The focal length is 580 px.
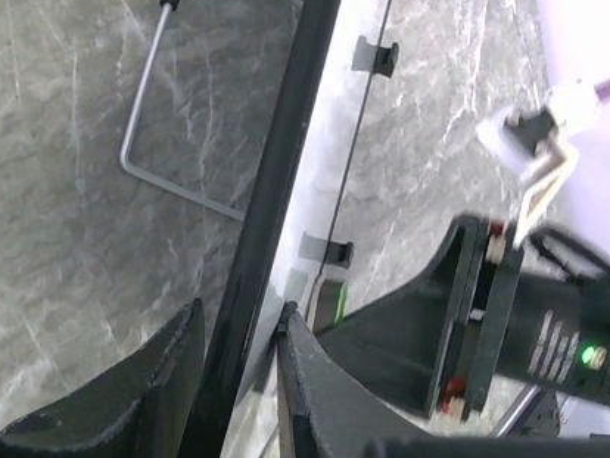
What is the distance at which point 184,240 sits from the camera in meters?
0.33

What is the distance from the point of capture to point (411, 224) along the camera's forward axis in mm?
495

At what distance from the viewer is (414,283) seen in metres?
0.29

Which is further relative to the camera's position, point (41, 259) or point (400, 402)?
point (400, 402)

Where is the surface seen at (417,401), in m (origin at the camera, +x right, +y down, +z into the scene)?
(0.057, 0.087, 0.292)

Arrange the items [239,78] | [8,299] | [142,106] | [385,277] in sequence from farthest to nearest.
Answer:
[385,277] → [239,78] → [142,106] → [8,299]

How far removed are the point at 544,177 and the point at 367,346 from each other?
0.12 meters

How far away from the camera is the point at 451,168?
0.54 m

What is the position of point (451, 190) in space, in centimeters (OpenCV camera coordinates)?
(13.4, -3.5, 54.2)

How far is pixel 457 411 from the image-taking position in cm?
28.0

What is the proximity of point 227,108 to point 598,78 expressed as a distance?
0.55m

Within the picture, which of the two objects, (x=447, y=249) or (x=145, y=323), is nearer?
(x=447, y=249)

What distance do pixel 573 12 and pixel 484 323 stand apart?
572mm

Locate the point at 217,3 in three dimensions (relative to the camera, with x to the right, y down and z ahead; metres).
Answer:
(-0.053, -0.135, 0.348)

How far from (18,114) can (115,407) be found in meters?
0.23

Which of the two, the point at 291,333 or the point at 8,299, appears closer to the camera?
the point at 291,333

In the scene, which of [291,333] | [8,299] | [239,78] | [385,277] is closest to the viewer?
[291,333]

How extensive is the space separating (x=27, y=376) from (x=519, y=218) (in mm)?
246

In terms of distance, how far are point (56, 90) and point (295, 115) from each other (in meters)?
0.19

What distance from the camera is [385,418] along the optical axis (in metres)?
0.08

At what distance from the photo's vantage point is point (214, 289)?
0.35 m

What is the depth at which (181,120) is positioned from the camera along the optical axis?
0.33 meters

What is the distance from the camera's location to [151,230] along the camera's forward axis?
0.32 meters
